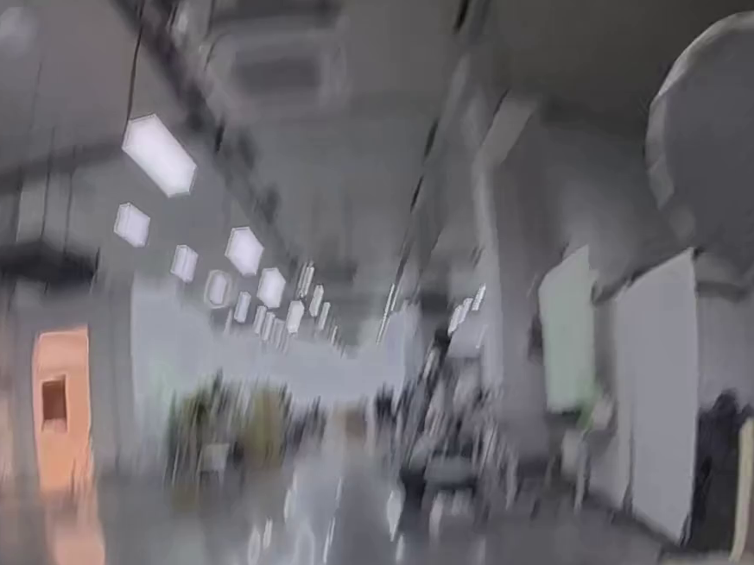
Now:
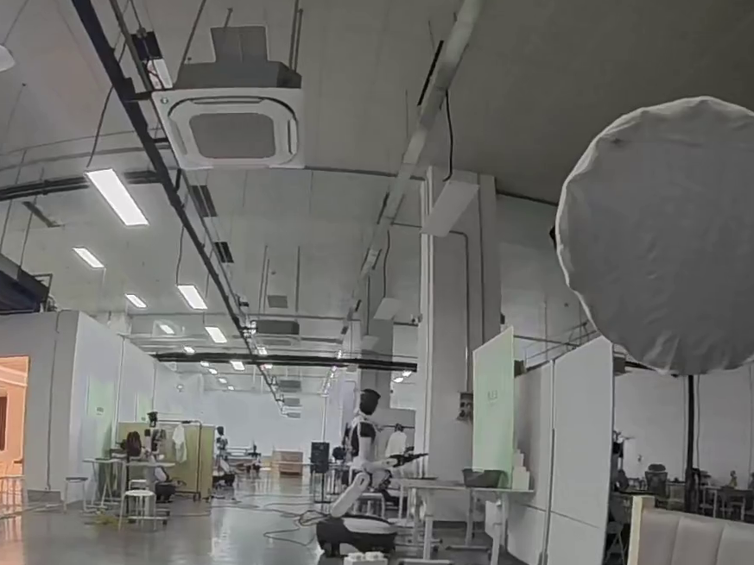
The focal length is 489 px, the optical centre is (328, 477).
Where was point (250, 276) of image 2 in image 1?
[301, 223]
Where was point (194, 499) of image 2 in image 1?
[266, 458]
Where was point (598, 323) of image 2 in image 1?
[700, 242]
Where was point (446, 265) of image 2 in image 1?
[500, 197]
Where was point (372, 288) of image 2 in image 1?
[426, 224]
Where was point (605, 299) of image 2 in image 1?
[706, 217]
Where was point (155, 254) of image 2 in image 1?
[202, 213]
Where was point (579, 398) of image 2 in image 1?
[655, 325]
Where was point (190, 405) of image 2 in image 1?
[253, 362]
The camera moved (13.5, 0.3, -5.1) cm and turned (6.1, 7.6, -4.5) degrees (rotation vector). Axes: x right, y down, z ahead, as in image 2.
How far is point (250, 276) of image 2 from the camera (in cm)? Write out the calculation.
Match in image 1: (301, 223)
Lens distortion: too large to triangulate
Depth by eye: about 797.3 cm
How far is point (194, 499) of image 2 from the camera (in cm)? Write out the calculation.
Match in image 1: (266, 458)
Lens distortion: small
Corrected for the turn = (266, 458) rotated by (-6.1, -7.6, 4.5) degrees = (198, 503)
Parallax in x = 198 - 194 = 4 px, too small to triangulate
Depth by eye: about 721.7 cm
